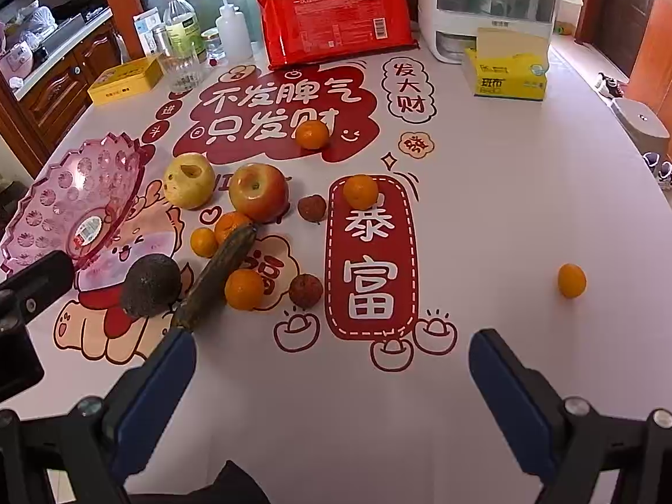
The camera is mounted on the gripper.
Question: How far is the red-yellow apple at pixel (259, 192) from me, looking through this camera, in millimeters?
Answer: around 376 millimeters

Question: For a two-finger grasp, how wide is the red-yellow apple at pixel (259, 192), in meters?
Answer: around 0.067 meters

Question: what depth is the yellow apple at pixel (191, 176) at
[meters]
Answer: around 0.412 meters

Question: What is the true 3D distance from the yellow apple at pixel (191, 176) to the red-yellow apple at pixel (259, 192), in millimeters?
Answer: around 106 millimeters

